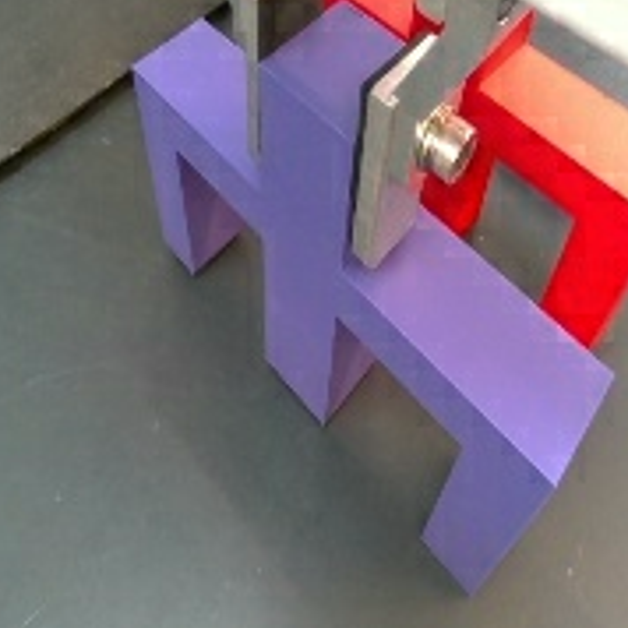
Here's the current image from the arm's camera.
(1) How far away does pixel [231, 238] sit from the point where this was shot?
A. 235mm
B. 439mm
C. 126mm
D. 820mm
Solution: A. 235mm
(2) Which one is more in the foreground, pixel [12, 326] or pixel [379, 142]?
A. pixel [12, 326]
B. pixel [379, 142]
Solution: B. pixel [379, 142]
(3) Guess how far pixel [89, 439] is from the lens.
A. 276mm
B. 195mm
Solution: B. 195mm
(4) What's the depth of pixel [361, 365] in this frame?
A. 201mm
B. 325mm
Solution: A. 201mm
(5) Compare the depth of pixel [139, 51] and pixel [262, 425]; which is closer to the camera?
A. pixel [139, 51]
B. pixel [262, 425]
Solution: B. pixel [262, 425]
